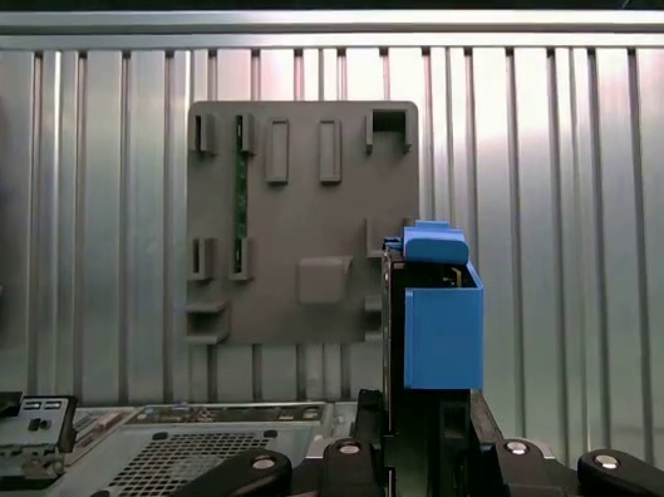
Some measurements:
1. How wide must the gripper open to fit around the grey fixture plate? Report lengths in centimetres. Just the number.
19.2
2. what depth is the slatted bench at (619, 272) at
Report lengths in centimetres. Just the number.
46.1
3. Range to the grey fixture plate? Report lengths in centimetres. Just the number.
44.2
